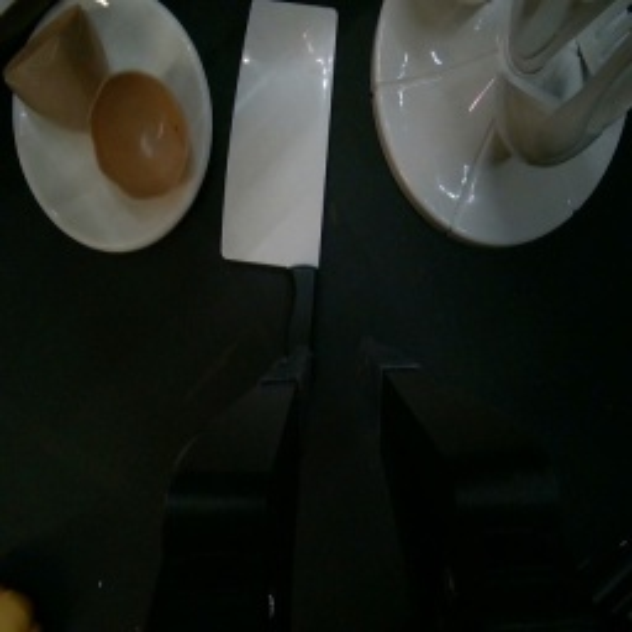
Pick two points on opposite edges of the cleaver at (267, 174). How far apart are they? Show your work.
Real size ≈ 5.2 cm
Opposite edges: (228, 172), (324, 179)
Size in pixels = sqrt((324 - 228)^2 + (179 - 172)^2) = 96 px
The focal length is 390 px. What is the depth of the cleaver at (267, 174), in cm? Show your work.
Distance = focal length * real size / size in pixels = 390 * 5.2 / 96 = 21.1 cm
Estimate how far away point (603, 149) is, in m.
0.208
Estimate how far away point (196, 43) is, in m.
0.207
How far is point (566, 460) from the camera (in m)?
0.221
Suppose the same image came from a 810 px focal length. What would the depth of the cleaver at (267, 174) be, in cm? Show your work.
Distance = focal length * real size / size in pixels = 810 * 5.2 / 96 = 43.9 cm
